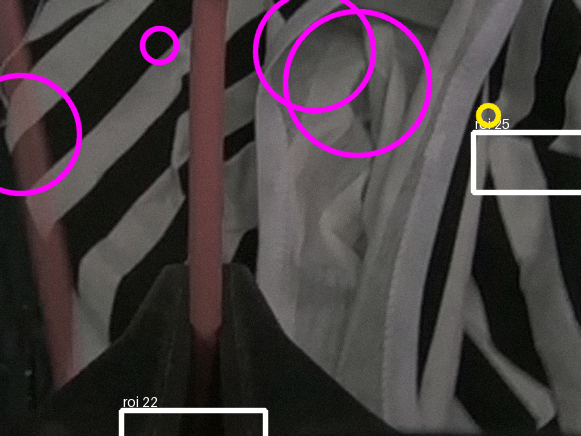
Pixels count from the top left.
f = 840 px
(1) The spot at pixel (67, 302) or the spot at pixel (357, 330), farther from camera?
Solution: spot at pixel (67, 302)
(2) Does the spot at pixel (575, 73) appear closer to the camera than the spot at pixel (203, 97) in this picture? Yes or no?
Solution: no
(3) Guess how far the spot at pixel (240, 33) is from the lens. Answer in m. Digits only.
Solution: 0.357
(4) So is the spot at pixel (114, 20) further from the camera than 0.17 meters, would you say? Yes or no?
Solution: yes
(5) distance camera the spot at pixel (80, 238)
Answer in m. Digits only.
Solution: 0.347
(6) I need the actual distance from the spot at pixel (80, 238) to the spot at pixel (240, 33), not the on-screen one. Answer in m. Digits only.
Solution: 0.111
